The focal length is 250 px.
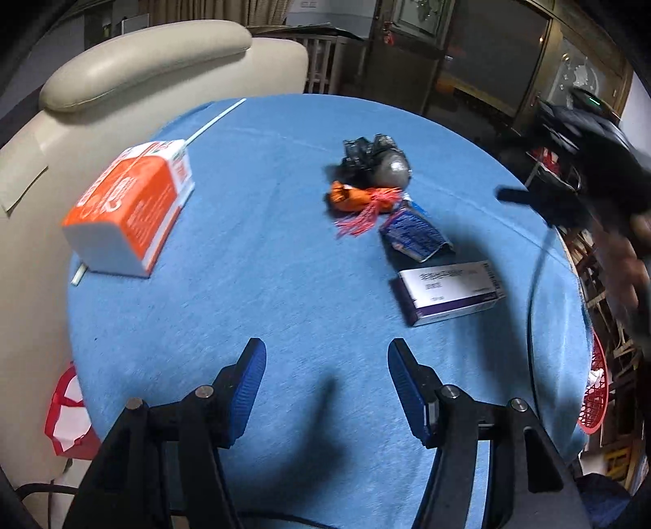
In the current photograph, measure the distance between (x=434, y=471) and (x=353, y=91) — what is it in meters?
2.096

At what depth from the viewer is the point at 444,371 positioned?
0.179 meters

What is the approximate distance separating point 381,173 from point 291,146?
6.62 inches

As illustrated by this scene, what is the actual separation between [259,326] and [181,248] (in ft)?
0.383

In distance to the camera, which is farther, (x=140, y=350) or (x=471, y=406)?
(x=140, y=350)

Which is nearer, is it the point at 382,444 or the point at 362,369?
the point at 382,444

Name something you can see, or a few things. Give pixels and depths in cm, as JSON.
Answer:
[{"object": "matt blue cloth", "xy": [252, 285], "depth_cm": 20.2}, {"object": "glossy orange-and-white paper carton", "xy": [130, 203], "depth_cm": 14.9}, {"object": "smooth cardboard box", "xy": [447, 291], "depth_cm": 20.5}]

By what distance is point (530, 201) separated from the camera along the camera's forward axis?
0.183 meters

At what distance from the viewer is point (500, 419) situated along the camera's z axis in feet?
0.197

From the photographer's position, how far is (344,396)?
16.0 centimetres

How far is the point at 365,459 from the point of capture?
0.443 ft

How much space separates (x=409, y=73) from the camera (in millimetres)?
1422

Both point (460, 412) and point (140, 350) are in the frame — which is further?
point (140, 350)

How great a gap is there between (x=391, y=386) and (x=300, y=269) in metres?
0.122

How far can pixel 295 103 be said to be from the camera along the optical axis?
0.492m

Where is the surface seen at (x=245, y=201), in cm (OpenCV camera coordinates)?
(-8.9, -8.8, 26.1)

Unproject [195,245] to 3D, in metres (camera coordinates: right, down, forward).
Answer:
(-0.125, -0.033, 0.218)

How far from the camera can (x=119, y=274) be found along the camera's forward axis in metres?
0.185
